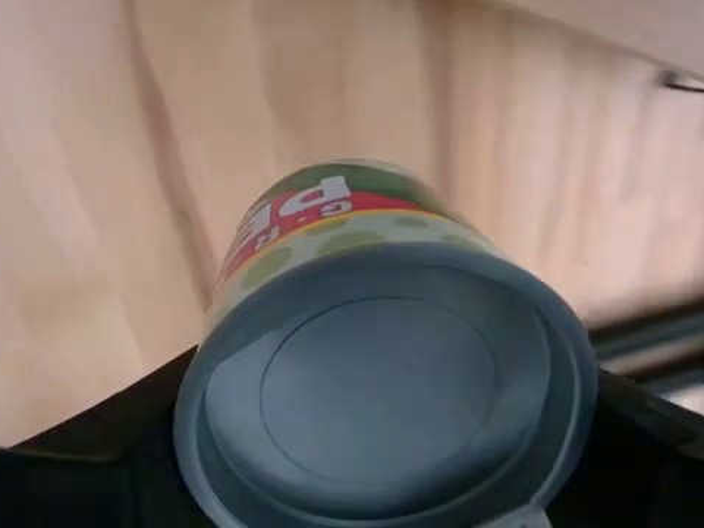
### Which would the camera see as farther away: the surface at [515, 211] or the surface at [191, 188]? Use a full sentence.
Comparing the surface at [515, 211] with the surface at [191, 188], the object at greater depth is the surface at [515, 211].

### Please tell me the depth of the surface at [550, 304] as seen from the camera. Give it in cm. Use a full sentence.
The surface at [550, 304] appears at a camera distance of 6cm.

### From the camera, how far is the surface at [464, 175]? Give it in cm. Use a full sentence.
Along the camera's viewing axis, the surface at [464, 175] is 24cm out.

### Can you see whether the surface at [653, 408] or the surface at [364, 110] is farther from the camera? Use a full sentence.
Of the surface at [653, 408] and the surface at [364, 110], the more distant from the viewpoint is the surface at [364, 110].

